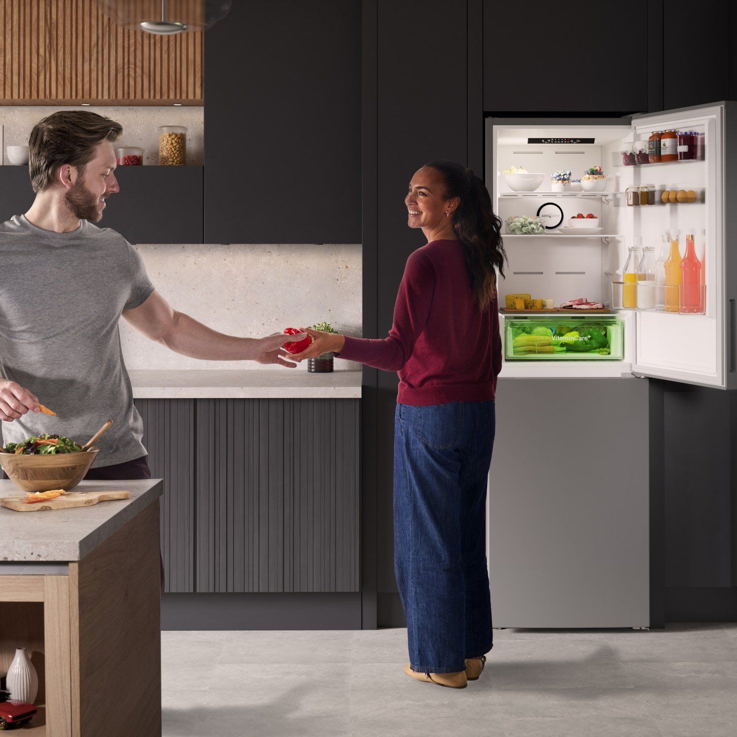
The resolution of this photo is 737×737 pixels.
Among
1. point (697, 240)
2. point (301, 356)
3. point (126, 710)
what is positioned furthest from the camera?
point (697, 240)

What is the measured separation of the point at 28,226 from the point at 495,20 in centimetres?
188

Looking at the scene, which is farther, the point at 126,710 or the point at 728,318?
the point at 728,318

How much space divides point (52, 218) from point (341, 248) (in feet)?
6.14

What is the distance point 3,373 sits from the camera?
2.06m

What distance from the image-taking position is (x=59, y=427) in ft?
6.78

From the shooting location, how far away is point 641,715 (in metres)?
2.49

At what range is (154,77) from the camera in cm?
342

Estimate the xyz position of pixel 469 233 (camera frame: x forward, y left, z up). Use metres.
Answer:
(2.55, -0.30, 0.40)

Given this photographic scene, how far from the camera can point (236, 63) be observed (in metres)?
3.29

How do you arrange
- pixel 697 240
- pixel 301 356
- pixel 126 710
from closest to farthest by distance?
pixel 126 710 → pixel 301 356 → pixel 697 240

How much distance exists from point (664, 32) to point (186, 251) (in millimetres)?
2138

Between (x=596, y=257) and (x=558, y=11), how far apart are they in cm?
92

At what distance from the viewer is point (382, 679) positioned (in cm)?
275

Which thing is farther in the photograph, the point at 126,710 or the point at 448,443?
the point at 448,443

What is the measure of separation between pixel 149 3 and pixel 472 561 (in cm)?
183

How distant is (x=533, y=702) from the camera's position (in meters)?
2.58

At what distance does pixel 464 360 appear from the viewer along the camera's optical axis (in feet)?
8.29

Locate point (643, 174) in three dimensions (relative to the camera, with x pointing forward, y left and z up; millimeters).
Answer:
(3186, -1008, 710)

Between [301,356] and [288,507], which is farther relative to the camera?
[288,507]

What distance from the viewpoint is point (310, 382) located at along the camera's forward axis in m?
3.26

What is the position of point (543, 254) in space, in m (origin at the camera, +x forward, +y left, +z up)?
(3.39, -0.68, 0.44)

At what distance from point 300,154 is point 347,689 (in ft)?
6.37
